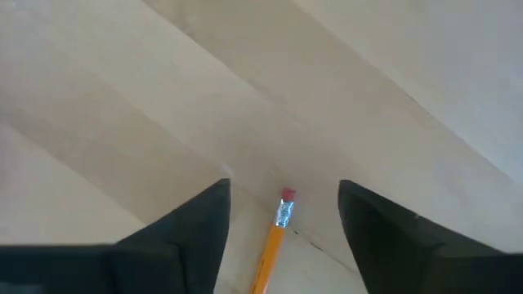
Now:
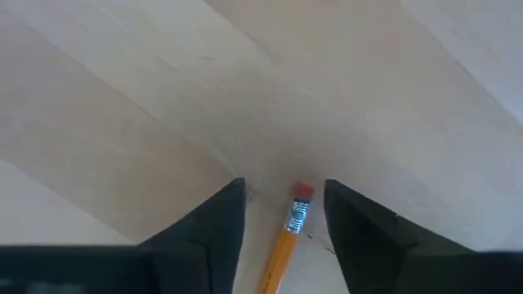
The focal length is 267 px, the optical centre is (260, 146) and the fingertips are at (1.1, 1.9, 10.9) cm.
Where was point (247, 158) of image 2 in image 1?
[245, 168]
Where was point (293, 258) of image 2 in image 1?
[281, 251]
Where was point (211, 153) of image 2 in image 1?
[218, 164]
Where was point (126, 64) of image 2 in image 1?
[158, 101]
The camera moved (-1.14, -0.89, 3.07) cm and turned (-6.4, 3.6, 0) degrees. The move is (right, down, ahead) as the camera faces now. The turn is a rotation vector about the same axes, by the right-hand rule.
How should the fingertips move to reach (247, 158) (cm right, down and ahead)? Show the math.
Match in image 1: (245, 168)
Lens distortion: small
Corrected for the turn = (245, 168) rotated by (6.4, -3.6, 0) degrees = (228, 138)
Disparity in y = 138 − 158 = -20 px
Pixels from centre = 138 − 146 = -8 px
Depth = (focal length × move down − pixels from centre × move ahead) / disparity = (267 × (-0.89) − (-8) × 3.07) / (-20) = (-237.63 − (-24.56)) / (-20) = -213.07 / (-20) = 10.7 cm
Right of the camera = (x − centre x) × depth / focal length = (247 − 260) × 10.7 / 267 = -0.5 cm
Down from the camera = (y − centre y) × depth / focal length = (158 − 146) × 10.7 / 267 = 0.5 cm
From the fingertips = (right, down, depth) − fingertips = (-0.5, 0.5, 10.7) − (1.1, 1.9, 10.9) = (-1.6, -1.4, -0.2) cm
Is that point where the fingertips would close? maybe
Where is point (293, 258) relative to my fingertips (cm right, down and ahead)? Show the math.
Match in image 1: (281, 251)
Lens distortion: small
Corrected for the turn = (281, 251) rotated by (6.4, -3.6, 0) degrees = (264, 218)
Disparity in y = 218 − 258 = -40 px
Pixels from centre = 218 − 146 = 72 px
Depth = (focal length × move down − pixels from centre × move ahead) / disparity = (267 × (-0.89) − 72 × 3.07) / (-40) = (-237.63 − 221.04) / (-40) = -458.67 / (-40) = 11.5 cm
Right of the camera = (x − centre x) × depth / focal length = (293 − 260) × 11.5 / 267 = 1.4 cm
Down from the camera = (y − centre y) × depth / focal length = (258 − 146) × 11.5 / 267 = 4.8 cm
From the fingertips = (right, down, depth) − fingertips = (1.4, 4.8, 11.5) − (1.1, 1.9, 10.9) = (0.3, 2.9, 0.6) cm
Is that point where the fingertips would close? no
